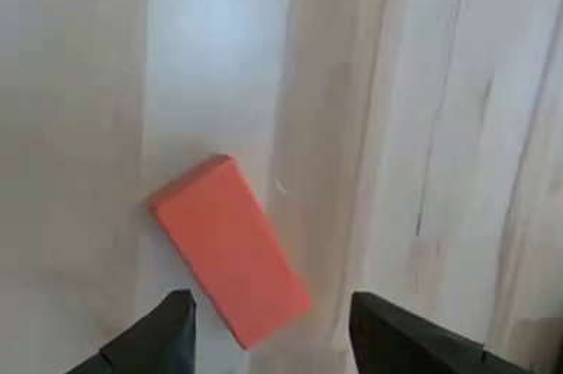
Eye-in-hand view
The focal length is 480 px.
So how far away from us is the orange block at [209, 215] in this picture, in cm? 14.7cm
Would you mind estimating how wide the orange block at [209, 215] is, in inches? 1.1in
